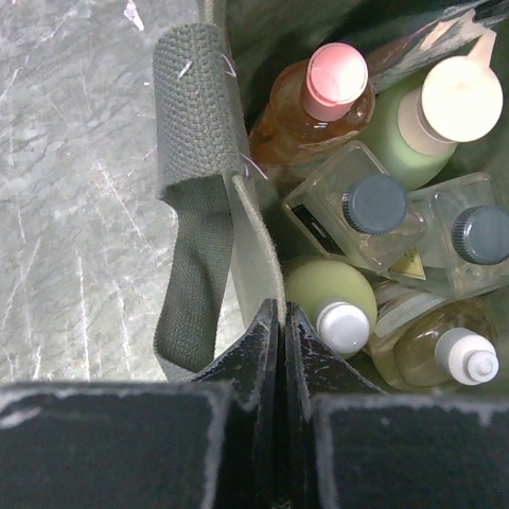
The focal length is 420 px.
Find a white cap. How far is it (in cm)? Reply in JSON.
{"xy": [463, 352], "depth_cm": 23.5}
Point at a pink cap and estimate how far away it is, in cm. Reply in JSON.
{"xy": [336, 68], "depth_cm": 20.4}
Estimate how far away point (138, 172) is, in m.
0.39
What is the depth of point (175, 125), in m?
0.12
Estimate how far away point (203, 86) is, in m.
0.11
